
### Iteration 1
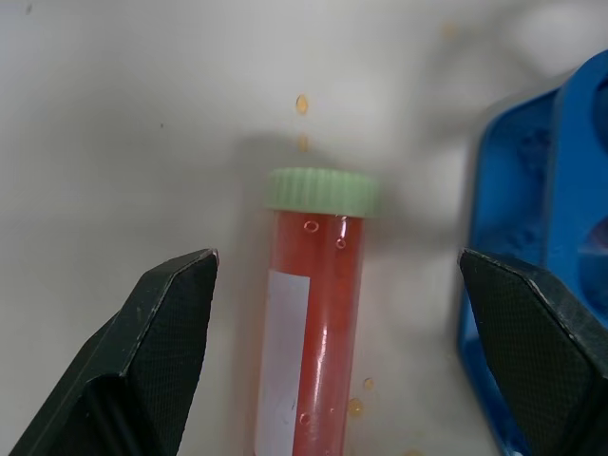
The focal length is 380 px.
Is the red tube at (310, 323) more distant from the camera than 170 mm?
no
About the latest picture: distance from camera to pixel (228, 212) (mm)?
132 mm

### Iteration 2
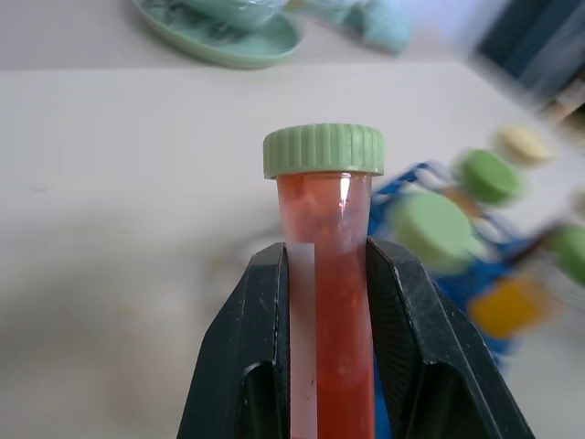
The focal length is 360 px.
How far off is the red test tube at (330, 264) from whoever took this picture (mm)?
92 mm

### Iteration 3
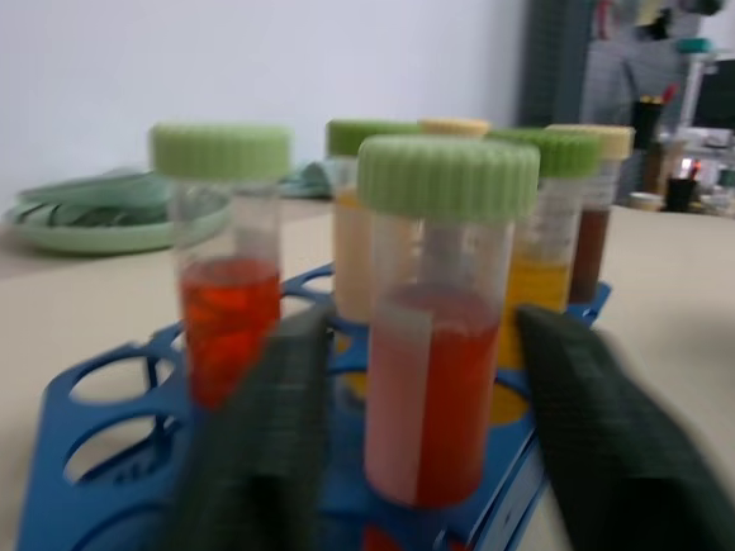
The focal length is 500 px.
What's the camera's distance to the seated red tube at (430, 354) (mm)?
99 mm
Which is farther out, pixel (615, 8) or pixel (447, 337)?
pixel (615, 8)
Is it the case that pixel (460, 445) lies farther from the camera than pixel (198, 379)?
no
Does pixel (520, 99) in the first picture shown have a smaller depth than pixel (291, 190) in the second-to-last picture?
no
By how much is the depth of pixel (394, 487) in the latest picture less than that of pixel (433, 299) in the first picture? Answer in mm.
30 mm
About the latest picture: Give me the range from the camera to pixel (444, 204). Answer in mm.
88 mm
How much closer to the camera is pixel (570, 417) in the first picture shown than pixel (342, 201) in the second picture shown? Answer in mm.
32 mm
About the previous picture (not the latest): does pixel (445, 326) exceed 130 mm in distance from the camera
no
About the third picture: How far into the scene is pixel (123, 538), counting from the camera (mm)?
104 mm
